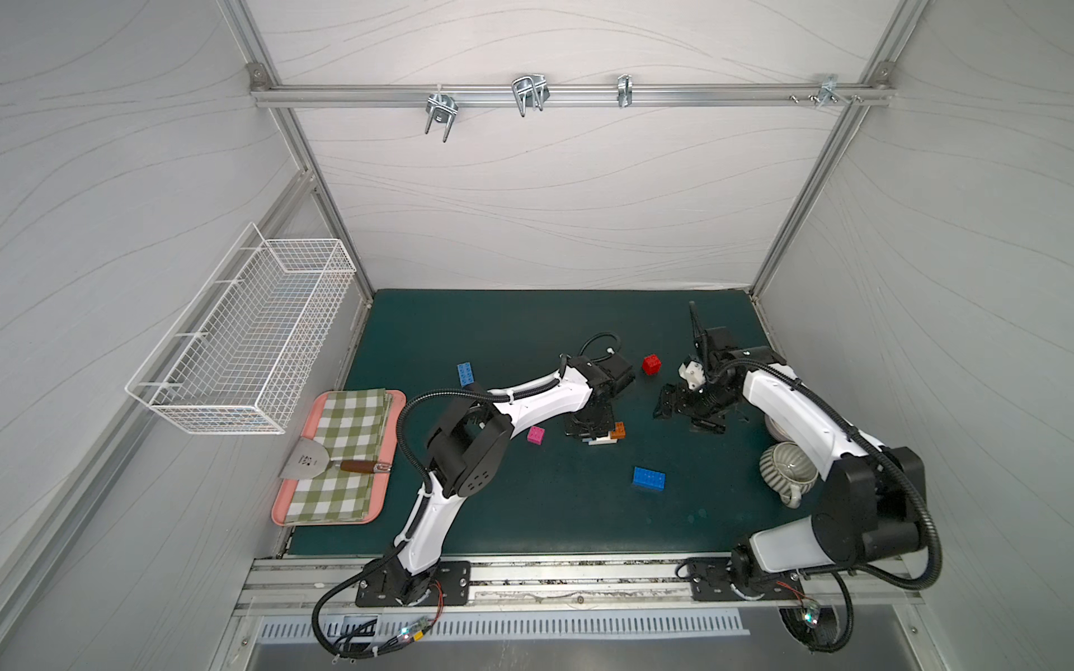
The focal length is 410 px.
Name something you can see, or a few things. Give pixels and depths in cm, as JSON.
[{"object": "white slotted cable duct", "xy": [710, 621], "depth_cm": 71.8}, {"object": "aluminium base rail", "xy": [583, 580], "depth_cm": 76.3}]
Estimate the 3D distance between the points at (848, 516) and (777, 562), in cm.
22.3
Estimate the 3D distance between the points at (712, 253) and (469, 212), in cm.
69.2
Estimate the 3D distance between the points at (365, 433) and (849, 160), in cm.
125.9
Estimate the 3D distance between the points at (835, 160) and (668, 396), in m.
0.682
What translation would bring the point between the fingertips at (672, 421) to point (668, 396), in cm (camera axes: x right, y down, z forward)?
-2.8, -6.4, -6.8
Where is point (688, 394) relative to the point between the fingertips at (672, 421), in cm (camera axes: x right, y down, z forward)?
0.7, -7.0, -7.8
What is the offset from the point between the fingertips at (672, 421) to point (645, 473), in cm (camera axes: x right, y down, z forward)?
-5.3, 11.3, 1.2
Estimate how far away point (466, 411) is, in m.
0.539
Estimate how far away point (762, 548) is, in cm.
63.8
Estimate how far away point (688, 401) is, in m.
0.770
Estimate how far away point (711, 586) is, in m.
0.745
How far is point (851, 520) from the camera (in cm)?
43.8
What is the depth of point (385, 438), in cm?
93.1
